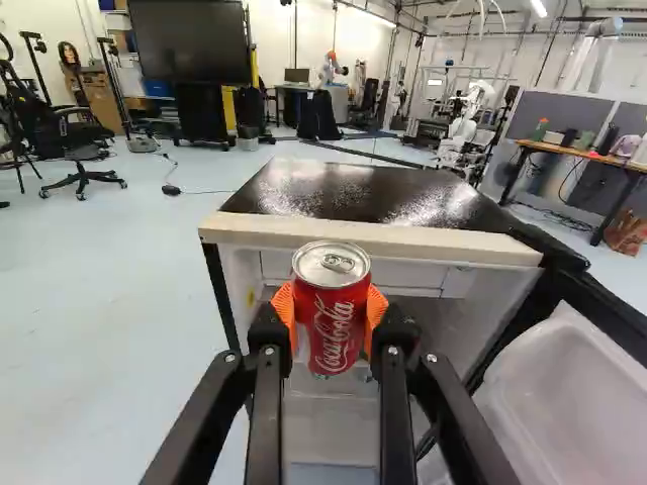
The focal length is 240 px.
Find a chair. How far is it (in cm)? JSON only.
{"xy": [81, 142], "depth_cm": 185.2}
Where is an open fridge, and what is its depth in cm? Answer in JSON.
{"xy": [385, 240], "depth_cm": 30.3}
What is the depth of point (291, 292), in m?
0.182
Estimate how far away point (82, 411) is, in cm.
76.9
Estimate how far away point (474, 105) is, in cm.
223.8
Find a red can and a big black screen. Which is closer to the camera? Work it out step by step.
Red can: at (332, 313), depth ≈ 17.0 cm
Big black screen: at (191, 45), depth ≈ 296.1 cm
Compare the depths: 17.0 < 296.1
Closer to the camera: red can
